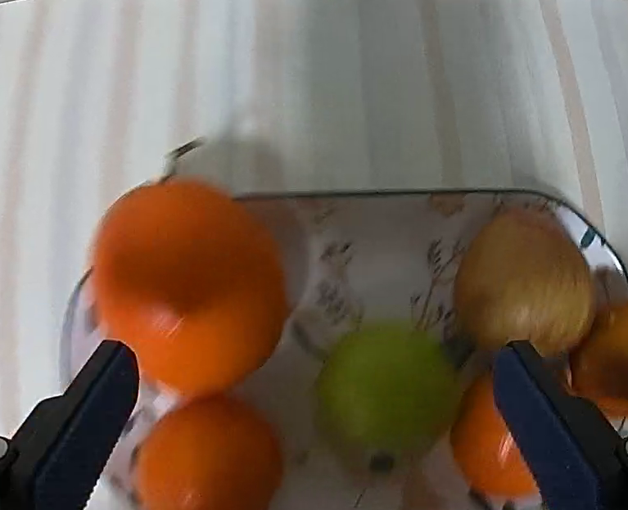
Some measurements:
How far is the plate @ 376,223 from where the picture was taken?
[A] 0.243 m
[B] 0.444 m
[A] 0.243 m
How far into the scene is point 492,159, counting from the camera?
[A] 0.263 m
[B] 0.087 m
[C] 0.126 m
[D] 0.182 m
[A] 0.263 m
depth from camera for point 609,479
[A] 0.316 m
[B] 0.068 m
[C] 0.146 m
[B] 0.068 m
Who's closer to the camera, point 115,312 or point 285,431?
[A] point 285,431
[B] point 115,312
[B] point 115,312
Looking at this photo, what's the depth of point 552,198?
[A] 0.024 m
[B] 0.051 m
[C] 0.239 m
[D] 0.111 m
[C] 0.239 m
